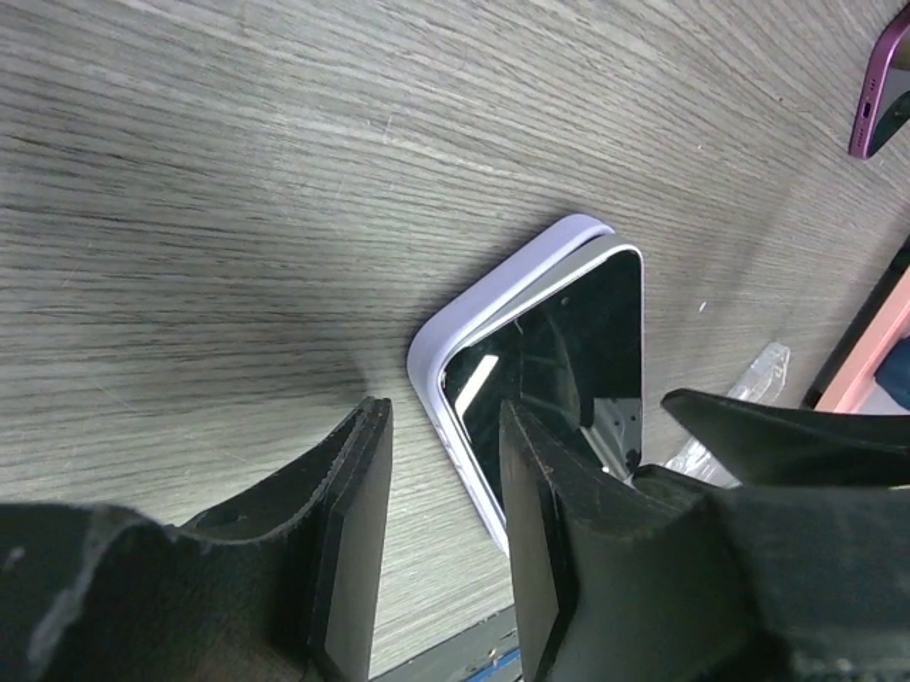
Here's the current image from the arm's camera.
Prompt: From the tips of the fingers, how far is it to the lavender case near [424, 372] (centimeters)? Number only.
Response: 1.2

